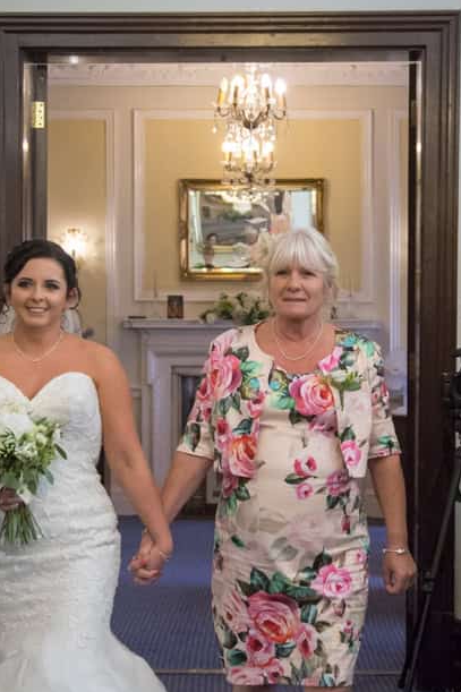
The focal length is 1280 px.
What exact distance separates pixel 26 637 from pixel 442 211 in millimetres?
2870

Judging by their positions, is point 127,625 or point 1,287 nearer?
point 1,287

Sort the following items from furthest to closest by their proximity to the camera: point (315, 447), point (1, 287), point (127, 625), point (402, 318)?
point (402, 318)
point (127, 625)
point (1, 287)
point (315, 447)

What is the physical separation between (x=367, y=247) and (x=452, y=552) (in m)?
6.23

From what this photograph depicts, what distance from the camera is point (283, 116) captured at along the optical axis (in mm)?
9596

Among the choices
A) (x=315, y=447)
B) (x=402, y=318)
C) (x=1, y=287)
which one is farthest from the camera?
(x=402, y=318)

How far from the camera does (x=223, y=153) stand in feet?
37.8

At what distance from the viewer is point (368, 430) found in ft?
11.6

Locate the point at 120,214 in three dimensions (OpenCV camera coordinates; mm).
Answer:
(-1002, -1197, 11751)

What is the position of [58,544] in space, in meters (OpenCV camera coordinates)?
(-0.50, 0.57, 3.68)

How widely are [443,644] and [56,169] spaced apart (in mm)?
7237

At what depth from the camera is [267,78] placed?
9977 millimetres

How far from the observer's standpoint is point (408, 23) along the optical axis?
5616mm

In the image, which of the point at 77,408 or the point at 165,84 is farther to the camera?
the point at 165,84

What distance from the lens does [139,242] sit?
1174cm

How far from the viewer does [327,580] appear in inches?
138

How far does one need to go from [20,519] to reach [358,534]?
3.12ft

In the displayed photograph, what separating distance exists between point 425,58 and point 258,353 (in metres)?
2.50

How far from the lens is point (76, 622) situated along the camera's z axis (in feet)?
11.9

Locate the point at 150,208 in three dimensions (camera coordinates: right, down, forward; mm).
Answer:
(-736, -1252, 11797)

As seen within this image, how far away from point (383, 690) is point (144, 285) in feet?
21.7

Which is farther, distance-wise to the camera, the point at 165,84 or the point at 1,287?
the point at 165,84

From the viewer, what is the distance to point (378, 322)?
453 inches
